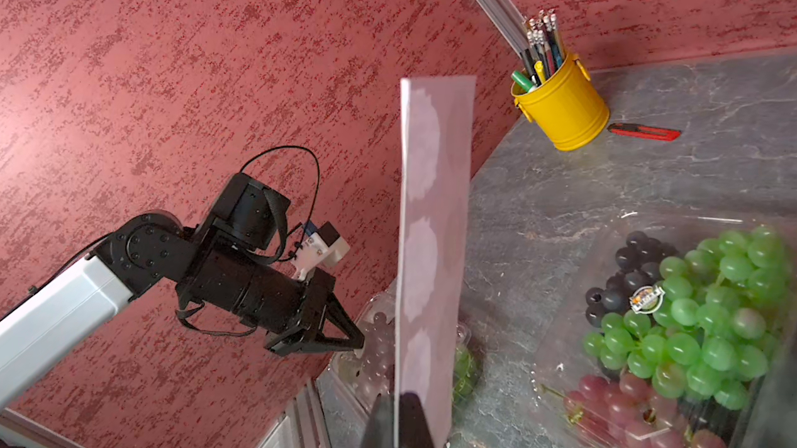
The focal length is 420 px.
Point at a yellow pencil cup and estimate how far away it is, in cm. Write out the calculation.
Position in the image: (565, 107)
Endpoints: (547, 80), (584, 145)
Apparent size = √((584 - 547)² + (145 - 80)²) = 75 px
Real size ≈ 11.3 cm
Distance from the camera = focal length × real size / apparent size = 420 × 11.3 / 75 = 63.3 cm
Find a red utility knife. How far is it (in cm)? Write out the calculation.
Position in the image: (624, 128)
Endpoints: (608, 126), (678, 136)
Apparent size = √((678 - 608)² + (136 - 126)²) = 71 px
Real size ≈ 9.3 cm
Distance from the camera = focal length × real size / apparent size = 420 × 9.3 / 71 = 55.0 cm
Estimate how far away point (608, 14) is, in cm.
65.4
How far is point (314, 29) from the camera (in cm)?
72.4
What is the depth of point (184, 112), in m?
0.678
